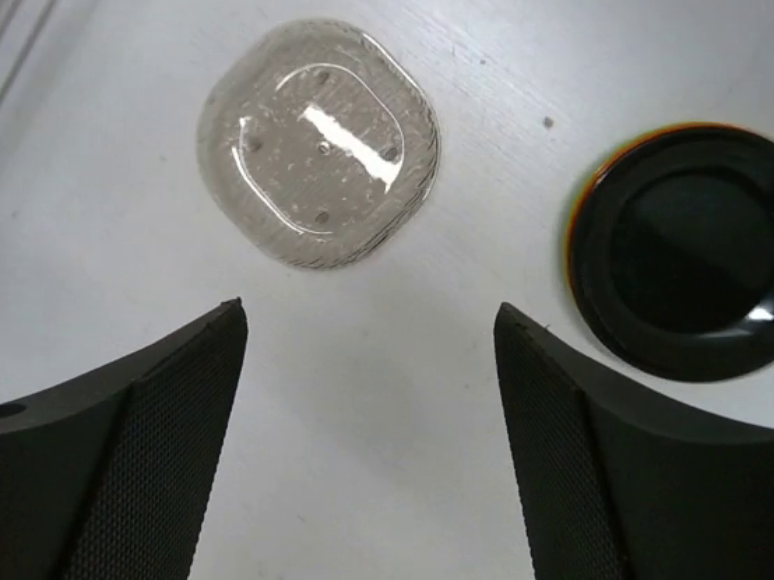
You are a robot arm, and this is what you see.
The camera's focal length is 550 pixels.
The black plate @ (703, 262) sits 263 millimetres from the gripper's fingertips.
